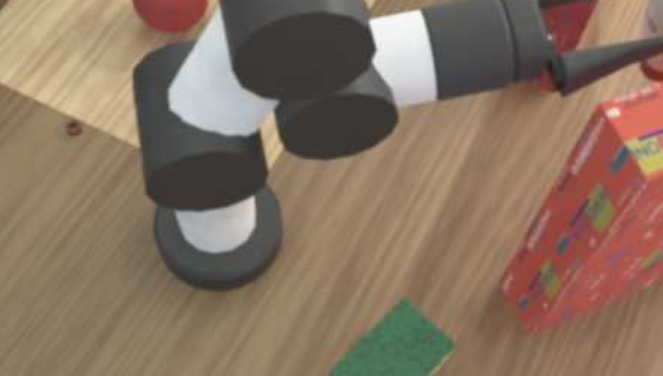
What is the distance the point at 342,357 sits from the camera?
702 mm

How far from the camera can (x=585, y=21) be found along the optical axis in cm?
73.4

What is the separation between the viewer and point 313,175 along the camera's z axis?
78.1cm

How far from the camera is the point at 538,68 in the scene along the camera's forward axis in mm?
561

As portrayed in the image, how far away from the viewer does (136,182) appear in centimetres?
77.2

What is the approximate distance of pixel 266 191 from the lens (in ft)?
2.401

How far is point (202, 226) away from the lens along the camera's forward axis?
0.661 meters

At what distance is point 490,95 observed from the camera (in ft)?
2.723

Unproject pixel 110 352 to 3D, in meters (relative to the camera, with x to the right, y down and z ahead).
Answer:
(-0.178, 0.134, 0.699)

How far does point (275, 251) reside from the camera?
72.5 cm
